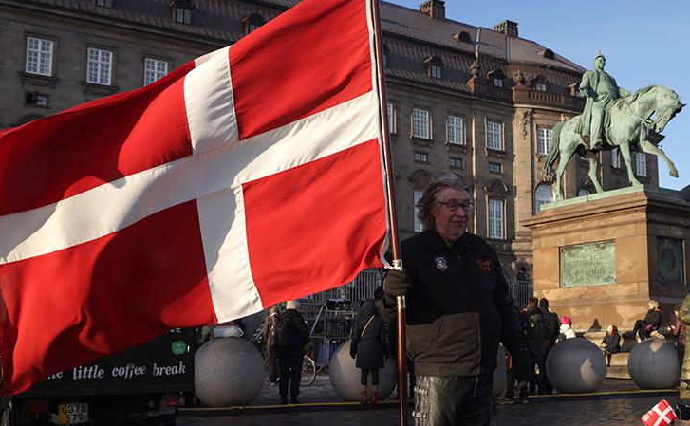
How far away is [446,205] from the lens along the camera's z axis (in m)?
4.23

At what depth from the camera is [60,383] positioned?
7.66 m

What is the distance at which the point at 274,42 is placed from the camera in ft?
15.0

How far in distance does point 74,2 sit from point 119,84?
4.53 meters

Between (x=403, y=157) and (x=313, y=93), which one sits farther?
(x=403, y=157)

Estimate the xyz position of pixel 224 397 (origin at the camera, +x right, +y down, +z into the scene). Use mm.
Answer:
(-1652, 2535, 11767)

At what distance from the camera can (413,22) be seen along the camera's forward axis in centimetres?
6007

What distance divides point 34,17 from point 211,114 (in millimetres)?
41462

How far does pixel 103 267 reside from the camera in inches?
174

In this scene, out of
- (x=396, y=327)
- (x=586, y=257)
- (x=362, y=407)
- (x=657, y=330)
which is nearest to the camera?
(x=396, y=327)

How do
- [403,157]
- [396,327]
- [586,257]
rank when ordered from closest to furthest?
[396,327] < [586,257] < [403,157]

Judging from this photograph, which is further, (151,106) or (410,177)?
(410,177)

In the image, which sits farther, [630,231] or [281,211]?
[630,231]

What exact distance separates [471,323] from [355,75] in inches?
54.9

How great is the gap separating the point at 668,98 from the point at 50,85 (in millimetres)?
31188

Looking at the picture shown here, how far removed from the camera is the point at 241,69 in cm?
460

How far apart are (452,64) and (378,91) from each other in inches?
2094

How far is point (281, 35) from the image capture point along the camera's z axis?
457 centimetres

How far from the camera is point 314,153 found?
14.5 feet

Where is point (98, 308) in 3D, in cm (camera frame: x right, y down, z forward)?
(-124, 48, 436)

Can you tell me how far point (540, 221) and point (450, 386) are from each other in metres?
18.2

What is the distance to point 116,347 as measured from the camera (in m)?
4.35

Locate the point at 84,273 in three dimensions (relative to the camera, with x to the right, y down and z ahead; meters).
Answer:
(-1.32, 0.31, 4.42)
